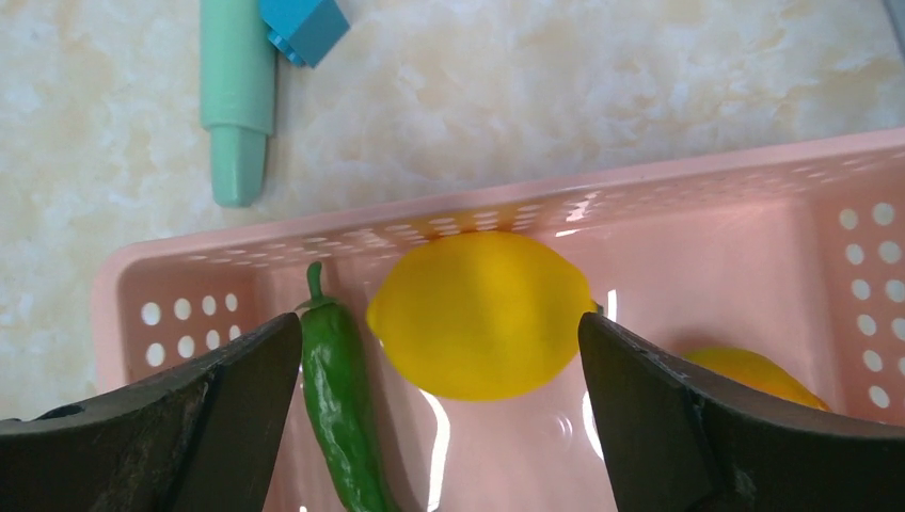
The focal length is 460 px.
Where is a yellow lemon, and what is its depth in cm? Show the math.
Location: (480, 316)
Endpoints: (430, 393), (532, 239)
Apparent size = √((532 − 430)² + (393 − 239)²) = 185 px
True size ≈ 7.3 cm
Depth = focal length × true size / apparent size = 460 × 7.3 / 185 = 18.2 cm
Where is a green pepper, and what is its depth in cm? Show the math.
Location: (336, 405)
Endpoints: (306, 398), (368, 384)
Apparent size = √((368 − 306)² + (398 − 384)²) = 64 px
True size ≈ 2.8 cm
Depth = focal length × true size / apparent size = 460 × 2.8 / 64 = 20.1 cm
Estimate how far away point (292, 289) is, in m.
0.229
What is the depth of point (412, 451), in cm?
22.3
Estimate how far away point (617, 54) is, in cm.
22.1
